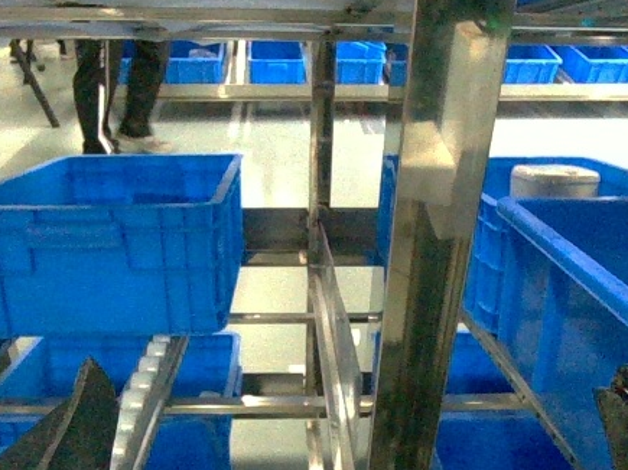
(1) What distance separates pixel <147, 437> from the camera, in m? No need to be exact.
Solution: ~0.56 m
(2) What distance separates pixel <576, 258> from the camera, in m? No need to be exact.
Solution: ~0.46 m
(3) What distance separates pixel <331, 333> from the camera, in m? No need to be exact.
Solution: ~0.75 m
